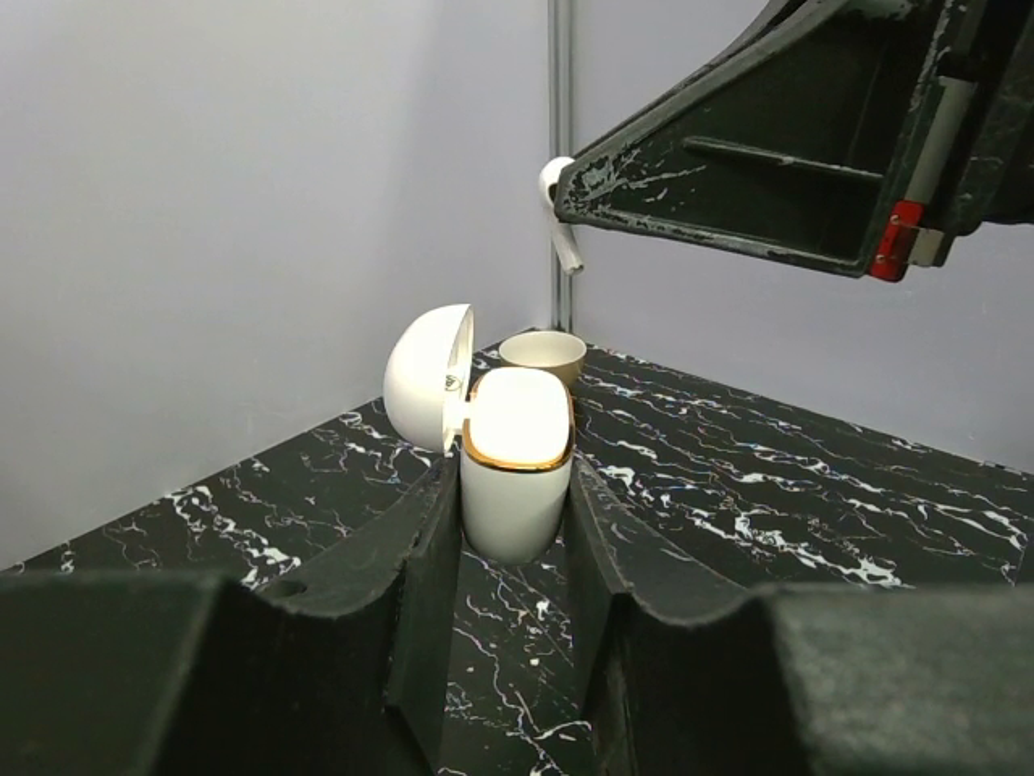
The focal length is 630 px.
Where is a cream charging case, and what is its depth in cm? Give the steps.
Location: (514, 424)
Opposite edges: (421, 317), (558, 527)
Span in the image = sqrt((558 - 421)^2 + (527 - 317)^2) = 251 px
Physical span: about 5.4 cm
Distance from the camera = focal length * physical span / span in the image = 630 * 5.4 / 251 = 13.6 cm
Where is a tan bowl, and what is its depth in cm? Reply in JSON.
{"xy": [551, 351], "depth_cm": 85.3}
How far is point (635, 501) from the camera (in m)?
0.645
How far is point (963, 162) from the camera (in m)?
0.150
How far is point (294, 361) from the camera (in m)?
0.753
